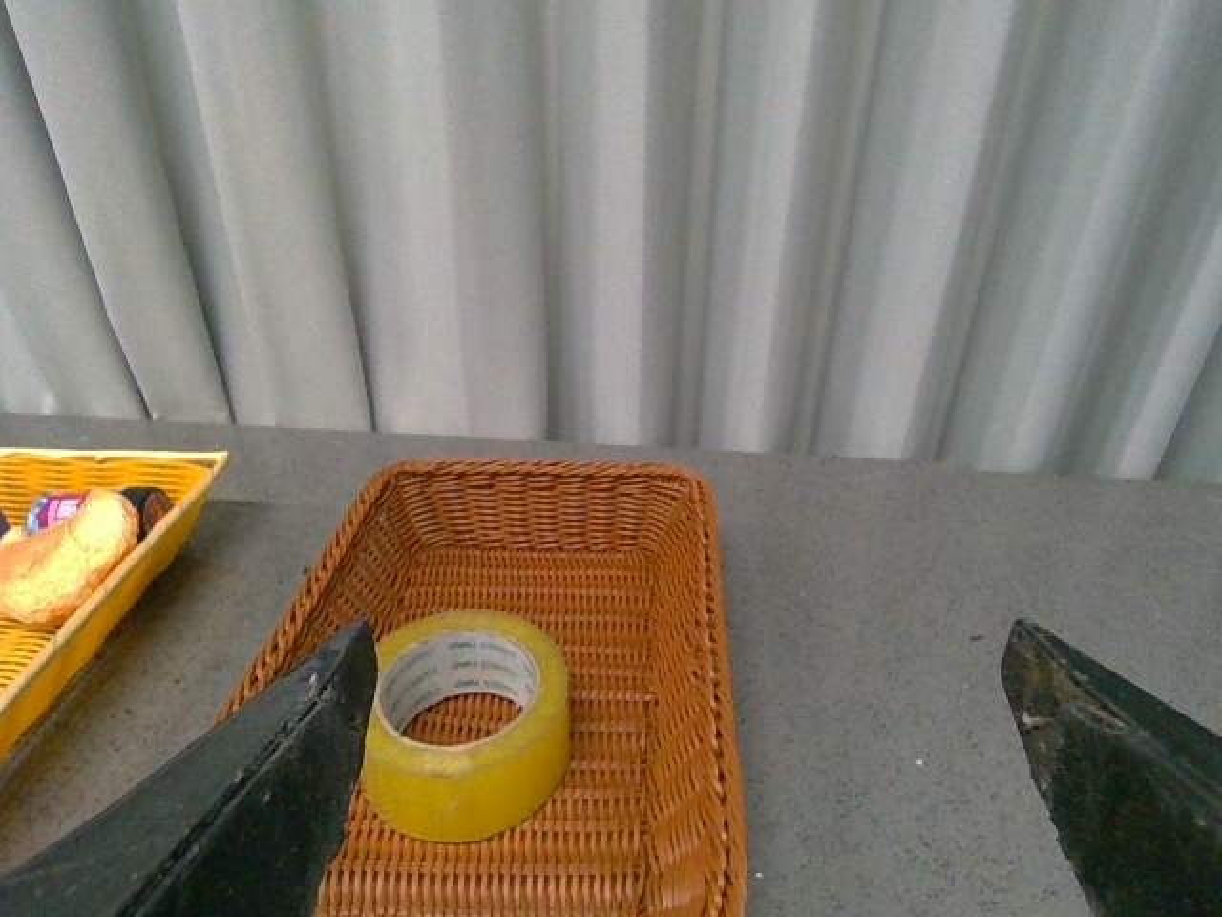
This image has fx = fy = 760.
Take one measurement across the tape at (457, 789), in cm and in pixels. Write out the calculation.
Actual span ≈ 11.7 cm
Opposite edges: (465, 610), (465, 841)
Apparent span = 841 − 610 = 231 px
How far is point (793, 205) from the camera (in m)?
0.612
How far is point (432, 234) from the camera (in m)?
0.631
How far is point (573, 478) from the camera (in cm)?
55.4
